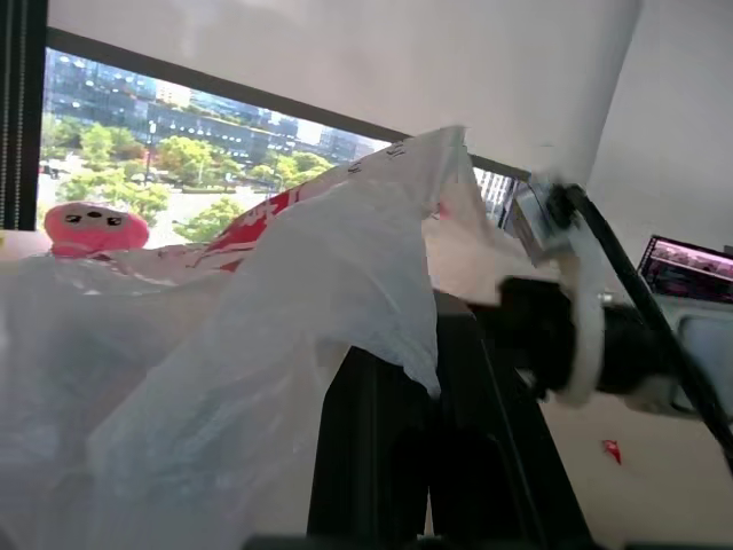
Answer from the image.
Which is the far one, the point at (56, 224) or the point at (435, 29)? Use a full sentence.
Comparing the point at (56, 224) with the point at (435, 29), the object at greater depth is the point at (435, 29).
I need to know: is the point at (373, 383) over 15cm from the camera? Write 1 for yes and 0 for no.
0
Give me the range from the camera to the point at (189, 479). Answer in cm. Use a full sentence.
The range from the camera to the point at (189, 479) is 10.0cm.
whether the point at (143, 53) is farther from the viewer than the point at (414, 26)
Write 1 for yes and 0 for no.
0
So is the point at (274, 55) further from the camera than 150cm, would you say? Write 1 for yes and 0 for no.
0
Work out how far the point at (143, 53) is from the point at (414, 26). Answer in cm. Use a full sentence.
The straight-line distance between the point at (143, 53) and the point at (414, 26) is 43.5cm.
